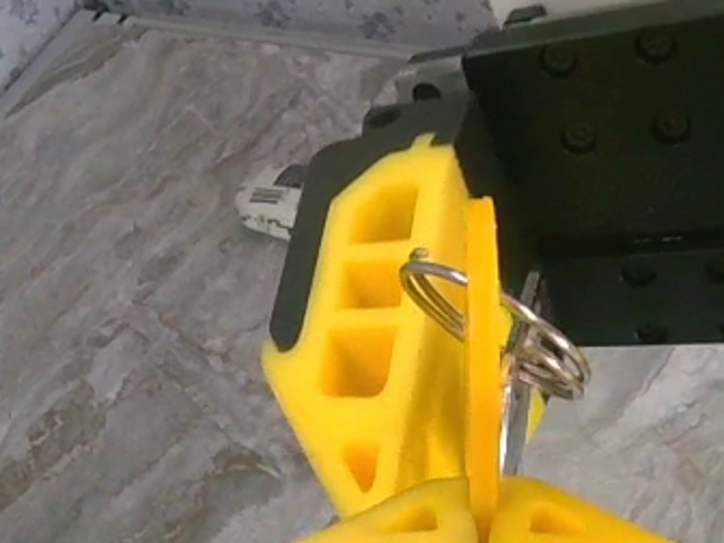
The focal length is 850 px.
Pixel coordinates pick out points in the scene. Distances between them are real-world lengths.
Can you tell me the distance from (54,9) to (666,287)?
0.87 m

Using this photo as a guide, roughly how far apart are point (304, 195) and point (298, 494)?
42.9cm

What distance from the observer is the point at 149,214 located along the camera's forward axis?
697mm

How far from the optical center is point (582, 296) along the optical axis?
16.0 cm

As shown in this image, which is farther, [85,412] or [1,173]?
[1,173]

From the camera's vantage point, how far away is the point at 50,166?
29.42 inches

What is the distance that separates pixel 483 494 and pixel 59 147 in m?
0.74

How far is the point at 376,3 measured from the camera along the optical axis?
827 millimetres

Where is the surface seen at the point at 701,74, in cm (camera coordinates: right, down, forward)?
(5.3, -3.1, 12.6)

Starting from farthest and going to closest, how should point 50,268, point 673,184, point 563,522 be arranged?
point 50,268, point 673,184, point 563,522

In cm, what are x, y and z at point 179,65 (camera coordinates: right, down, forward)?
(-16.9, -19.3, 80.7)

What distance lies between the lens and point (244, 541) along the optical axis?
1.722 ft

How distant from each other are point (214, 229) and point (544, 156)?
551 millimetres

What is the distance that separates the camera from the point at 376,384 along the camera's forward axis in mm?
119

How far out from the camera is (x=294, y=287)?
125 mm

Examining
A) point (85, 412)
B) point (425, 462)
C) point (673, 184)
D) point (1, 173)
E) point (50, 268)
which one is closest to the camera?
point (425, 462)

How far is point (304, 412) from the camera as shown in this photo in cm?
11.2

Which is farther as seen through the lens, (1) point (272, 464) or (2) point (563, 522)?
(1) point (272, 464)

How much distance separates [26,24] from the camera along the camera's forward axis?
857 millimetres

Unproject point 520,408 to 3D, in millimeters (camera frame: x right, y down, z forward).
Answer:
(27, 23, 141)

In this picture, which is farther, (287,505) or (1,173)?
(1,173)

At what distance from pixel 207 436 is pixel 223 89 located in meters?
0.34

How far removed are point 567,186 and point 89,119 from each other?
69.6cm
